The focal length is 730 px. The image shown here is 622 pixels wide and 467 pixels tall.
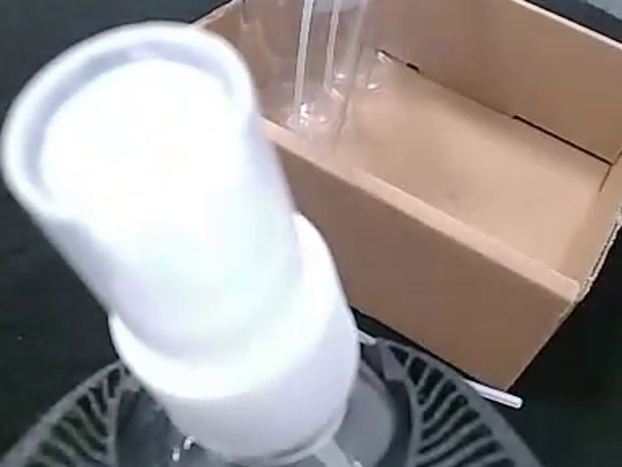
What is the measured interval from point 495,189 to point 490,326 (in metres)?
0.09

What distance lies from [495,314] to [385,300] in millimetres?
41

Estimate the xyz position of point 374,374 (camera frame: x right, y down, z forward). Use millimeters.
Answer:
(9, 21, 109)

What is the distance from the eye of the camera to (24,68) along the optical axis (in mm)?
294

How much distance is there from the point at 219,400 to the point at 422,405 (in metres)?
0.04

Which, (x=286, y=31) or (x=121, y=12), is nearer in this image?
(x=286, y=31)

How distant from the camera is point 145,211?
0.06 meters

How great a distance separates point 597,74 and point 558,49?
0.061ft

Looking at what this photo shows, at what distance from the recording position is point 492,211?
28.8cm

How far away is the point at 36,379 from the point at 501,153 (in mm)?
205

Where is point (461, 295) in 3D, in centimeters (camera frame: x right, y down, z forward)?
(4.5, 1.9, 22.1)

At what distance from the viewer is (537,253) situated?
0.907 ft

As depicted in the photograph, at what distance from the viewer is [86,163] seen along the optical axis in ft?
0.20

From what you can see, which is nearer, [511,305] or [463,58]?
[511,305]

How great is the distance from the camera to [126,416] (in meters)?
0.10

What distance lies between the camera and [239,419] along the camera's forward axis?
84mm

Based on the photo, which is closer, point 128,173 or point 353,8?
point 128,173

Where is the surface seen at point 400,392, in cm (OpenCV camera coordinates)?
(1.3, 2.3, 10.6)

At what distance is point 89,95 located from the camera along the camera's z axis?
0.06m

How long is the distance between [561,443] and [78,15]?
10.20 inches

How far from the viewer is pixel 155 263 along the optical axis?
6.5cm

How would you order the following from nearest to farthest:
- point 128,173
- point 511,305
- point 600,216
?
point 128,173, point 511,305, point 600,216

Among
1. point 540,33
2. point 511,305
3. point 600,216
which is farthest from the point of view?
point 540,33
